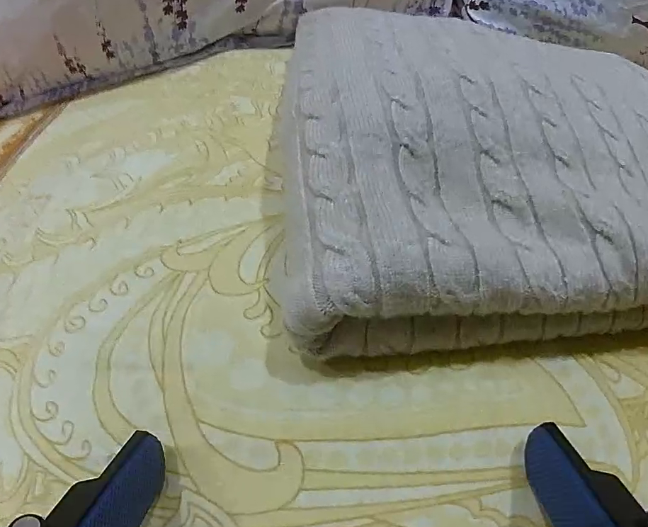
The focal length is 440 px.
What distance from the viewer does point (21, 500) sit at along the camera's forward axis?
0.301 feet

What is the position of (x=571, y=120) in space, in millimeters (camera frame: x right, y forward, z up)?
(92, 139, 56)

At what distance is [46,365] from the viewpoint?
0.410 ft

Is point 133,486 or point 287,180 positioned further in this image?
point 287,180

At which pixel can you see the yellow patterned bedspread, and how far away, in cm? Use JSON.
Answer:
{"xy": [178, 399], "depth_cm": 11.6}

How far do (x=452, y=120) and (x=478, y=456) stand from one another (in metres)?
0.103

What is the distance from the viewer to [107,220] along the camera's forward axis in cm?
17.7

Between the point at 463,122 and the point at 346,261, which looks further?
the point at 463,122

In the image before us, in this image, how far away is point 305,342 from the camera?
0.381ft

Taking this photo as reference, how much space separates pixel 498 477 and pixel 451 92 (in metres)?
0.124

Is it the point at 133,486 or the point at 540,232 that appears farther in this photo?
the point at 540,232

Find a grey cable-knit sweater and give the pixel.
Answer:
(532, 201)

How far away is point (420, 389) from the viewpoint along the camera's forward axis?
0.115 metres

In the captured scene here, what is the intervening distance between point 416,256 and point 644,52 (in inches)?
15.34

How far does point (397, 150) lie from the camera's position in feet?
0.423

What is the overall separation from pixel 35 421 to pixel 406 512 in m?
0.115

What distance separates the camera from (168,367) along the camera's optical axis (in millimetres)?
124

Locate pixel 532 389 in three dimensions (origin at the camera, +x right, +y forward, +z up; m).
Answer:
(0.061, 0.112, -0.036)

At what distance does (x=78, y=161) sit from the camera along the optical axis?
9.02 inches
